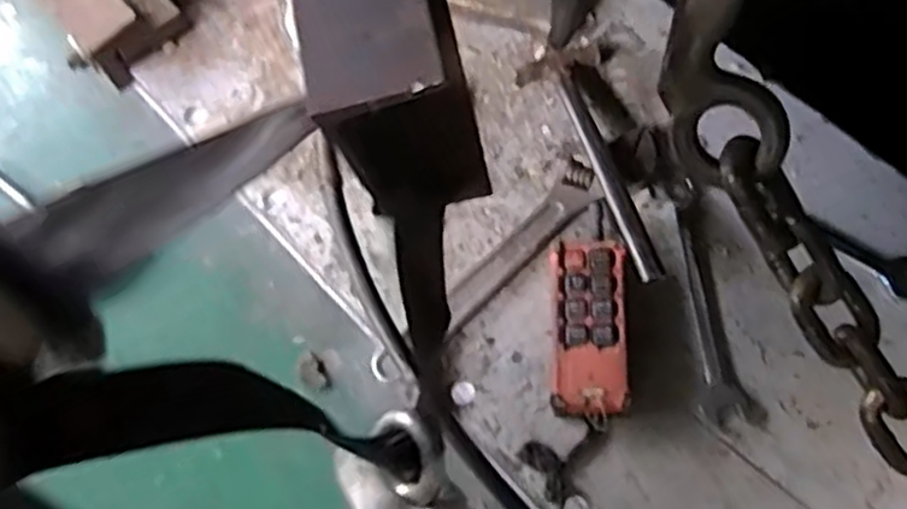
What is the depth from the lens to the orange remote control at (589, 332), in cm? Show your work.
Edges: (592, 241), (592, 424)
Real size across the view ≈ 16.8 cm
Size in the image = 424 - 241 = 183 px
Focal length ≈ 830 px
Distance = focal length × real size / size in the image = 830 × 16.8 / 183 = 76.2 cm
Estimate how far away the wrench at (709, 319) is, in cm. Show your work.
Edges: (681, 179), (750, 422)
Real size across the view ≈ 24.0 cm
Size in the image = √((750 - 681)² + (422 - 179)²) = 253 px
Distance = focal length × real size / size in the image = 830 × 24.0 / 253 = 78.7 cm
